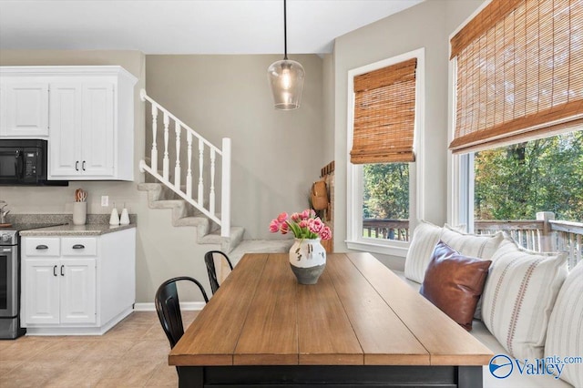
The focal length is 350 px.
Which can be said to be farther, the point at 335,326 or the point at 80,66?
the point at 80,66

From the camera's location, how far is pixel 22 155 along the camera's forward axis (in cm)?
331

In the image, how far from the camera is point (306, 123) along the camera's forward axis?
15.8ft

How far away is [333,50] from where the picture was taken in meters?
3.83

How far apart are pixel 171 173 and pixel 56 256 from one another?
1.90 metres

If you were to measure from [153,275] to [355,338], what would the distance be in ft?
10.4

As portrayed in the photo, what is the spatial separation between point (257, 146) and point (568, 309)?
3991 mm

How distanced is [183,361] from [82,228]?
110 inches

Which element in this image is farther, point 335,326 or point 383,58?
point 383,58

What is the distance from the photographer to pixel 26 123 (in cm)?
337

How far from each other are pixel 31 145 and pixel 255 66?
2776mm

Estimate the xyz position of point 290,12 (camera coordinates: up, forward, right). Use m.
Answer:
(1.63, 3.14, -0.01)

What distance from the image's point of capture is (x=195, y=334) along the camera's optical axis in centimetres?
115

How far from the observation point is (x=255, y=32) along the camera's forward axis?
3568mm

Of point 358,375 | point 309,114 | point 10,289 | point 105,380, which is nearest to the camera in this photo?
point 358,375

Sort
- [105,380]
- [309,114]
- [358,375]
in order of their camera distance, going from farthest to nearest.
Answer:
1. [309,114]
2. [105,380]
3. [358,375]

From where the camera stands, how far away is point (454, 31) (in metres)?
2.75

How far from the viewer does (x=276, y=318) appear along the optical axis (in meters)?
1.29

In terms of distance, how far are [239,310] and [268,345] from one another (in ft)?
1.16

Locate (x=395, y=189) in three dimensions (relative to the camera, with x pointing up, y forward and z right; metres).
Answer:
(0.04, 3.28, 0.98)

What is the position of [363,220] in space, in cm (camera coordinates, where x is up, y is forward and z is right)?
(-27, 350, 73)

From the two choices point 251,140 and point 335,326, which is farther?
point 251,140

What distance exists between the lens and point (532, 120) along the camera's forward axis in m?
1.83
